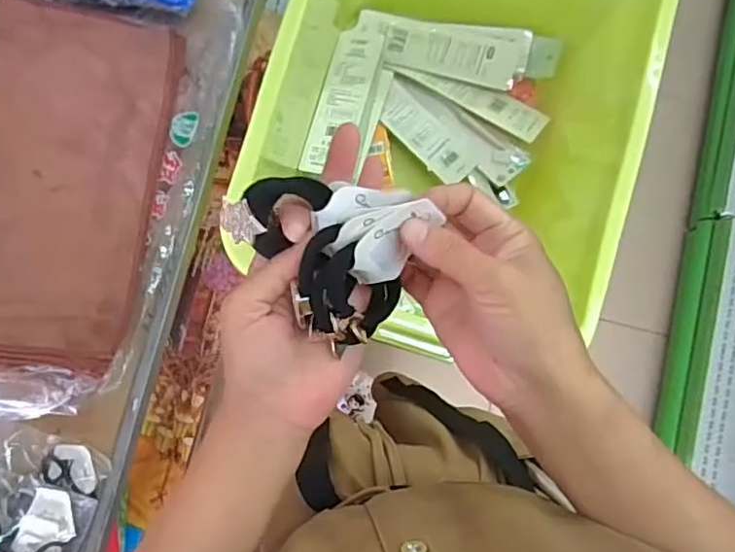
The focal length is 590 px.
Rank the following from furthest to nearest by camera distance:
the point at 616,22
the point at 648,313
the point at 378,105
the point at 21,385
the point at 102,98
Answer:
1. the point at 648,313
2. the point at 378,105
3. the point at 616,22
4. the point at 102,98
5. the point at 21,385

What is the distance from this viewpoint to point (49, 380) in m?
0.50

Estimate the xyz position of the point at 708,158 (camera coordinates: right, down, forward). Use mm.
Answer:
(783, -264, 1431)

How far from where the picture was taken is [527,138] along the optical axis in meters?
0.86

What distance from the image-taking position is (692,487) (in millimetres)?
301

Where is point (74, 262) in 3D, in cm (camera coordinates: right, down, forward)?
(-27.9, -1.1, 54.5)

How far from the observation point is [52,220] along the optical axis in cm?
55.3

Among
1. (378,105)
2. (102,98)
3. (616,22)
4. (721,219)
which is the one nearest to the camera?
(102,98)

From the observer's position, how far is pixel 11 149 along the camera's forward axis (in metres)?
0.56

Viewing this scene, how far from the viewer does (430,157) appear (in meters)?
0.88

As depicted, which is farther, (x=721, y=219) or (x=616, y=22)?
(x=721, y=219)

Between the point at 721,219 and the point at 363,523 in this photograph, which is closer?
the point at 363,523

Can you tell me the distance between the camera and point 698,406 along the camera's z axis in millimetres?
1252

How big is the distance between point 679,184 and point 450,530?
4.825ft

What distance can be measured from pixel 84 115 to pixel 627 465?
0.55 metres

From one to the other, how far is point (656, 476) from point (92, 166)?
0.54 m

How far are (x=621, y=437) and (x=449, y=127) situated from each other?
0.66m

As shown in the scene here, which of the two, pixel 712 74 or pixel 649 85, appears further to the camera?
pixel 712 74

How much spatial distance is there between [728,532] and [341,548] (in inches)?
7.79

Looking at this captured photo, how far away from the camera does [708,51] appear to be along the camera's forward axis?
1562 mm

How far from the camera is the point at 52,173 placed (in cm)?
56.1

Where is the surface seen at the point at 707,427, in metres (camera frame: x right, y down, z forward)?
(0.698, 0.317, 1.231)

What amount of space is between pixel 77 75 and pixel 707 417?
1.28 meters
